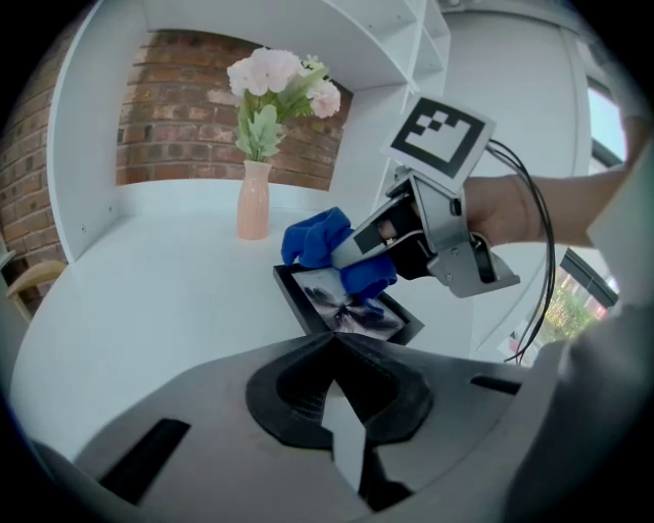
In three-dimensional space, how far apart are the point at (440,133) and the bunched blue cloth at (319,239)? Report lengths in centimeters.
Just about 13.4 cm.
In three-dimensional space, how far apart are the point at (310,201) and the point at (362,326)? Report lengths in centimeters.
Just about 53.1 cm.
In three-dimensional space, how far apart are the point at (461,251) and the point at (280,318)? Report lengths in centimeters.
Just about 15.8 cm.
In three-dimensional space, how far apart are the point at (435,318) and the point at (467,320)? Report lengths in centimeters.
Just about 7.3 cm.
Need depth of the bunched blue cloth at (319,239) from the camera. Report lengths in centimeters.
Depth: 15.5 cm.
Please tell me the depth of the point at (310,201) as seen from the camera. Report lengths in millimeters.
570 mm or so.
